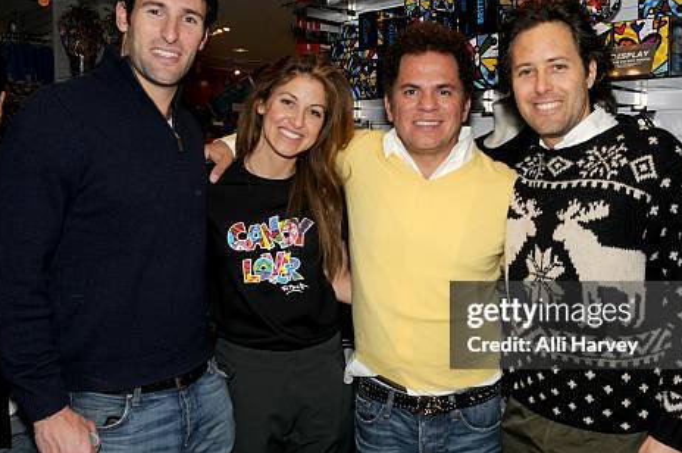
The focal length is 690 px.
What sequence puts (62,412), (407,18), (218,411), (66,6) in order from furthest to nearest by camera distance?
(66,6)
(407,18)
(218,411)
(62,412)

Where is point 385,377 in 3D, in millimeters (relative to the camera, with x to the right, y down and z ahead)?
(135, 452, 2054)

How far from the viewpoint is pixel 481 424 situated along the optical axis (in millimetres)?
2009

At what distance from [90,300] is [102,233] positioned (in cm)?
17

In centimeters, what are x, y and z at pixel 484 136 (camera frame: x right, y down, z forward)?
(59, -37, 282)

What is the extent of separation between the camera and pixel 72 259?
5.50ft

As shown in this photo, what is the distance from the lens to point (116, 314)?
5.67 feet

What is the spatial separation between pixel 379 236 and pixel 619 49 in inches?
40.3

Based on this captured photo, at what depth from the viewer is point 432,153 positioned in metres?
2.07

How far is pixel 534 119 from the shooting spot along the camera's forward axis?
1845 millimetres

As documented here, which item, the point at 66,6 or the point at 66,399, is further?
the point at 66,6

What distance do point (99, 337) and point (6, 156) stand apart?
1.58 feet

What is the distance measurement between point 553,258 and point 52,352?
1.26 m

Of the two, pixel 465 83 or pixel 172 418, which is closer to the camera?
pixel 172 418

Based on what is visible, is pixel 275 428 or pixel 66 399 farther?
pixel 275 428

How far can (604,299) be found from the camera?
1.73m

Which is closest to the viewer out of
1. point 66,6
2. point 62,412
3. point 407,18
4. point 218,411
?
point 62,412

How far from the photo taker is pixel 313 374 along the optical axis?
2.13 m

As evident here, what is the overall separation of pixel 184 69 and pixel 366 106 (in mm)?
1531

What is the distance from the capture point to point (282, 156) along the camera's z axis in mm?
2191

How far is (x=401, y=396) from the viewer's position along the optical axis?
79.3 inches

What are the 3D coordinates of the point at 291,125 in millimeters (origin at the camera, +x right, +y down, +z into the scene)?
(-152, -313, 2134)

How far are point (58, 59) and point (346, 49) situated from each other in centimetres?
695
